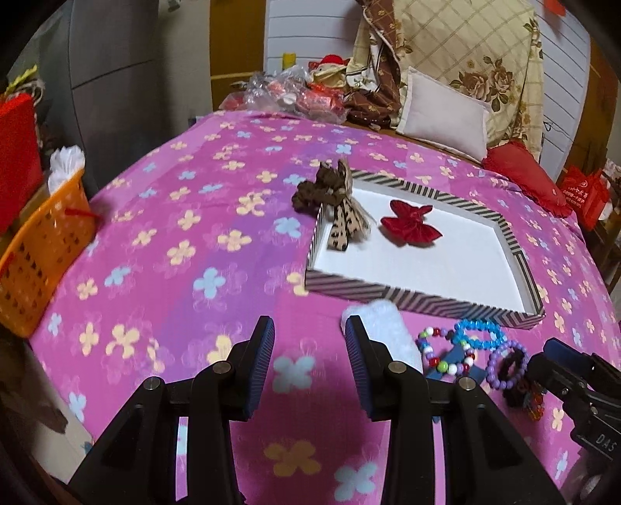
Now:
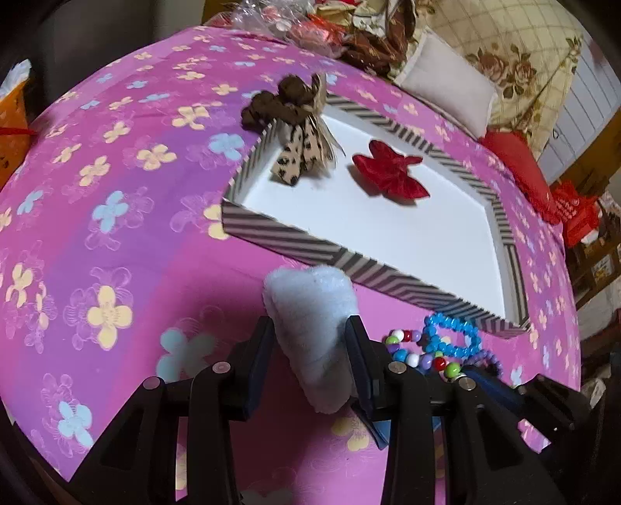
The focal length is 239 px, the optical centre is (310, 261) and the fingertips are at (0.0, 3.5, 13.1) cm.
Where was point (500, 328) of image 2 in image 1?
[518, 320]
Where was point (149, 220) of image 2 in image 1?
[246, 288]
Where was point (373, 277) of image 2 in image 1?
[410, 302]
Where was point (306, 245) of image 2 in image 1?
[363, 289]
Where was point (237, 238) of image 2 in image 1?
[315, 292]
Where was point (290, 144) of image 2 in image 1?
[336, 221]
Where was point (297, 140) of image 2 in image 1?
[341, 218]
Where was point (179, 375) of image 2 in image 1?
[289, 388]
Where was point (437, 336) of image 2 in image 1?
[465, 336]
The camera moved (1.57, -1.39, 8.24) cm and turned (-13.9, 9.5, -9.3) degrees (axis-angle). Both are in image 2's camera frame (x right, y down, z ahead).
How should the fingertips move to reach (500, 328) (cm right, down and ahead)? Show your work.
In image 1: (518, 320)
Lens distortion: too large to triangulate
Depth ≈ 18.2 cm
Right of the camera ≈ 19.6 cm
Down from the camera ≈ 6.9 cm
From the fingertips = (right, down, depth) - fingertips = (19.6, 6.9, 18.2) - (0.0, 3.5, 13.1) = (19.6, 3.4, 5.1) cm
Between the fingers? no
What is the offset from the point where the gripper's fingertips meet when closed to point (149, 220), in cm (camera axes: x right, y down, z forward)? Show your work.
In image 1: (246, 288)
Lens distortion: too large to triangulate
Depth ≈ 15.2 cm
Right of the camera ≈ -12.4 cm
Down from the camera ≈ -3.1 cm
From the fingertips = (right, down, depth) - fingertips = (-12.4, -3.1, 15.2) - (0.0, 3.5, 13.1) = (-12.4, -6.6, 2.1) cm
Between the fingers? no
